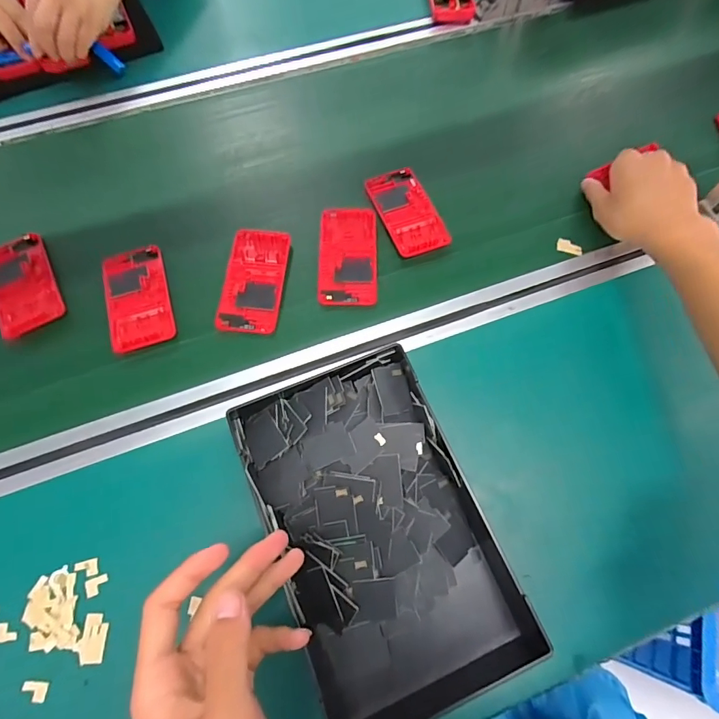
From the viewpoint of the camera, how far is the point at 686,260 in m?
0.38

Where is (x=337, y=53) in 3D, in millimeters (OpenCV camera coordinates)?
(-32, -448, 645)

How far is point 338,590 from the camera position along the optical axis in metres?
0.34

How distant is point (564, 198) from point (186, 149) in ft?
1.67

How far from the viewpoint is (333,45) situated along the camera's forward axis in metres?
0.66

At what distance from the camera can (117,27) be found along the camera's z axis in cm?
61.9

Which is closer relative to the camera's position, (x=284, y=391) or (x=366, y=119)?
(x=284, y=391)

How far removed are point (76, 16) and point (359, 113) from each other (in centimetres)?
36.5

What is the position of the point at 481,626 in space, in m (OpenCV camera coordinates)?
(0.096, 0.211, 0.349)

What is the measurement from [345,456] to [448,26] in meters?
0.66

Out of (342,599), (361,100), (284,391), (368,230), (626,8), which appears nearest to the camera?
(342,599)

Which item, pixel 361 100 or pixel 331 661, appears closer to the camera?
pixel 331 661

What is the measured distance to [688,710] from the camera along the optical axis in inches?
25.91

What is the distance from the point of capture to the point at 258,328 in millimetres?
452

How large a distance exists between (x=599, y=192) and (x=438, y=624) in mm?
461

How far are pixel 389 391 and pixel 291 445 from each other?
3.75 inches

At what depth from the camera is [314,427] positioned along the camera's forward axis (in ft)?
1.19

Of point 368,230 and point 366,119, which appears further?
point 366,119

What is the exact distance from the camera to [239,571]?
283 mm

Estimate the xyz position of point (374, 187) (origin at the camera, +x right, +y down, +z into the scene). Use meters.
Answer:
(0.018, -0.204, 0.523)

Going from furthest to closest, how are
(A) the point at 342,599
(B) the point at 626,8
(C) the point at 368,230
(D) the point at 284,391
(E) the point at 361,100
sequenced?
(B) the point at 626,8 → (E) the point at 361,100 → (C) the point at 368,230 → (D) the point at 284,391 → (A) the point at 342,599

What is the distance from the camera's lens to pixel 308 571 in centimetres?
35.1

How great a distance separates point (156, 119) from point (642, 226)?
595 mm
